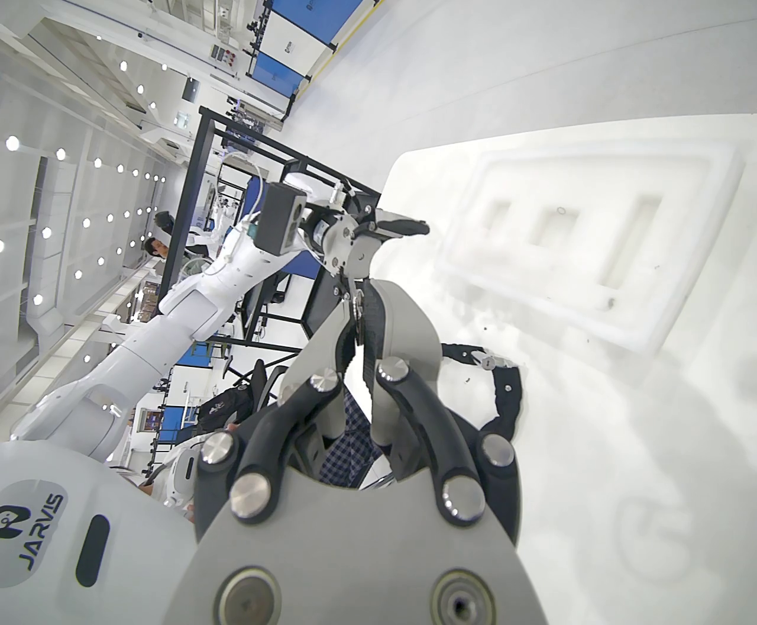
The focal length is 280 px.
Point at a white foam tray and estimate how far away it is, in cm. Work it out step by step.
Pixel: (600, 237)
Endpoints: (547, 313), (620, 140)
Span in pixels = √((620 - 547)² + (313 - 140)²) = 188 px
True span ≈ 21.5 cm
Depth = focal length × true span / span in pixels = 280 × 21.5 / 188 = 32.0 cm
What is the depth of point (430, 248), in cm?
56.4
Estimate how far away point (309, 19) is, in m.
3.546
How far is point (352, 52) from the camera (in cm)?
320.3
